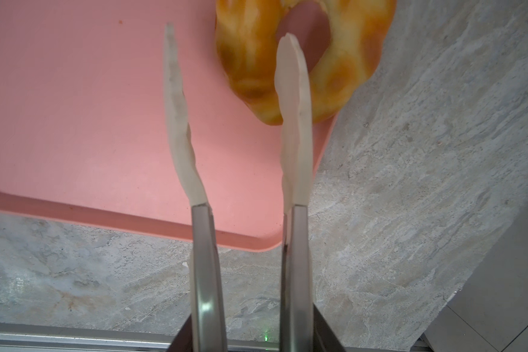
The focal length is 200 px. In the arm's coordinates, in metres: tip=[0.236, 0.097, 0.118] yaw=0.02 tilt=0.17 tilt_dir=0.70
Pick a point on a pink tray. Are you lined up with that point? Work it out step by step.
Pink tray: pixel (74, 156)
Going straight down, the gripper lands at: (237, 210)
Offset right in the picture ≈ -0.122 m
Offset up in the picture ≈ 0.053 m
Picture right, in the arm's axes = (cos(yaw), sin(yaw)) = (cos(0.02), sin(0.02)) = (1.000, 0.020)
Picture up, in the arm's axes = (-sin(yaw), cos(yaw)) = (-0.020, 1.000)
Move = offset right · picture right + offset up · picture up = -0.122 · (1.000, 0.020) + 0.053 · (-0.020, 1.000) = (-0.123, 0.051) m
Target = tip + move = (0.236, 0.097) + (-0.123, 0.051) = (0.113, 0.148) m
Distance to move = √((-0.123)² + 0.051²) = 0.133 m
Lined up (within 0.02 m)? 0.133 ≥ 0.02, so no
